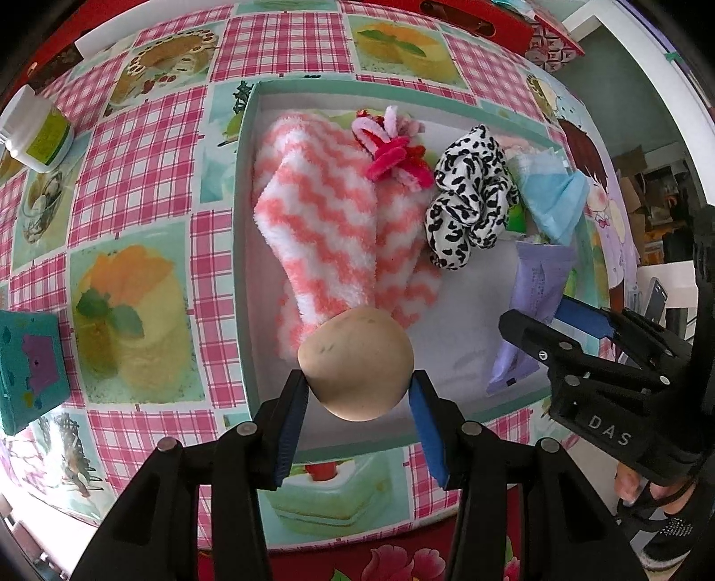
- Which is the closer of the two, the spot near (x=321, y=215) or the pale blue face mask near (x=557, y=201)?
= spot near (x=321, y=215)
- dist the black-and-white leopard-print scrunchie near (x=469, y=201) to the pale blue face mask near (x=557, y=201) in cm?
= 10.3
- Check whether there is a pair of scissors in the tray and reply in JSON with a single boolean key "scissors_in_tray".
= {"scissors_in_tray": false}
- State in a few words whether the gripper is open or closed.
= The gripper is open
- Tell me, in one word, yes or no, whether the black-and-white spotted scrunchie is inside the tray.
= Yes
